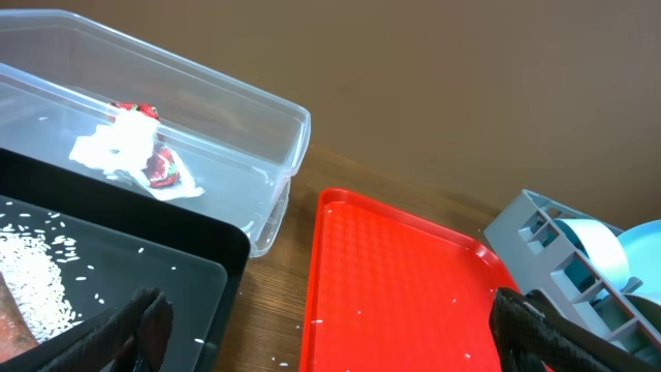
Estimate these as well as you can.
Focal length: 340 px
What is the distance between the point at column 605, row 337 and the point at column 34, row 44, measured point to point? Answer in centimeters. My estimate is 70 centimeters.
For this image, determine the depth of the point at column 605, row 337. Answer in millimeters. 359 millimeters or so.
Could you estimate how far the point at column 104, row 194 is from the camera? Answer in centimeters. Maybe 28 centimeters.
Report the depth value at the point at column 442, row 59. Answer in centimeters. Somewhere near 55 centimeters.
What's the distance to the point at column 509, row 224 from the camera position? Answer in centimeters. It's 55 centimeters away.
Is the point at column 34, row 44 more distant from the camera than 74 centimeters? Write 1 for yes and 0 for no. 0
